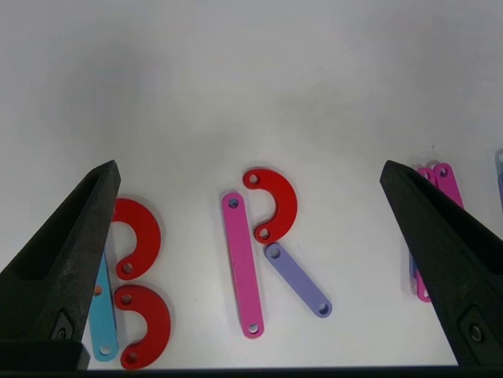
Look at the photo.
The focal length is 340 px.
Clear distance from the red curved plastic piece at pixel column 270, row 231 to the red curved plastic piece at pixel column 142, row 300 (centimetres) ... 9.8
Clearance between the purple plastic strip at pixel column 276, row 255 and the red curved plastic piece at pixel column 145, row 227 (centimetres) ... 9.4
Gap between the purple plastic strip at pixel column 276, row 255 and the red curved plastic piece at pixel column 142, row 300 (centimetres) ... 9.8
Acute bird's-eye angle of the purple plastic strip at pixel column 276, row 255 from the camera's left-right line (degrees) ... 49
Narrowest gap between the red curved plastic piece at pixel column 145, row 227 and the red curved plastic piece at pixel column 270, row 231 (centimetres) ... 8.3
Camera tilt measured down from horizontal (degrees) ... 78
